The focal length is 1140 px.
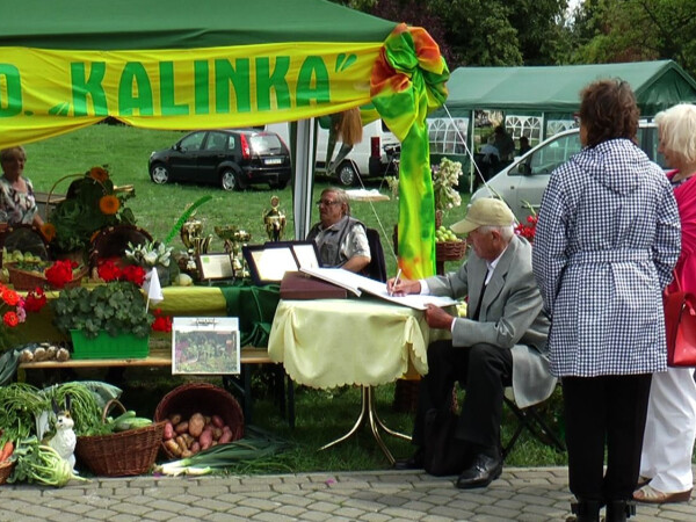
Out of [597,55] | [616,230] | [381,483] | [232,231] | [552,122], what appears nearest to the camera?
[616,230]

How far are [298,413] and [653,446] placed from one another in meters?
2.17

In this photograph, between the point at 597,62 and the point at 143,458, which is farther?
the point at 597,62

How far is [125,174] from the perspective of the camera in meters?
23.5

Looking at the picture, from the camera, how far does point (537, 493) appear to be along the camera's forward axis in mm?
5199

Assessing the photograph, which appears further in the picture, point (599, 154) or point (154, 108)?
point (154, 108)

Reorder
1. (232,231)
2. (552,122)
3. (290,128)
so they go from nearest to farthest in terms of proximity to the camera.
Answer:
1. (232,231)
2. (290,128)
3. (552,122)

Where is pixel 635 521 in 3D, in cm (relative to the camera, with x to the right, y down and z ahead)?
(118, 108, 481)

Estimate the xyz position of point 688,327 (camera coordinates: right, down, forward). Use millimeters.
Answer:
(1356, 267, 4662)

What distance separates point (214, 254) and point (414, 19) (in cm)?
2654

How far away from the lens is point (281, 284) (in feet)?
19.5

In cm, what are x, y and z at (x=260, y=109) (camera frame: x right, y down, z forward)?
(-46, -79, 590)

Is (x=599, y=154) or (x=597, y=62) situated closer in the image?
(x=599, y=154)

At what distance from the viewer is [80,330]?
19.0 feet

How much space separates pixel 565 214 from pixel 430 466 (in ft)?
5.19

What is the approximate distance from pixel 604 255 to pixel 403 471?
1659 mm

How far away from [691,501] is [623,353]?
1.17 m

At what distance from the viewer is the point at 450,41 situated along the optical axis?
35.2 meters

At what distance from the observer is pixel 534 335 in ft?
17.5

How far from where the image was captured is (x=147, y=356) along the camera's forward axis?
19.4 ft

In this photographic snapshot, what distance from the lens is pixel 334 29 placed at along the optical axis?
19.5 feet

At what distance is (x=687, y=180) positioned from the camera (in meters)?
4.91

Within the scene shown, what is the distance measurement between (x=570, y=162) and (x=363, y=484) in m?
1.81
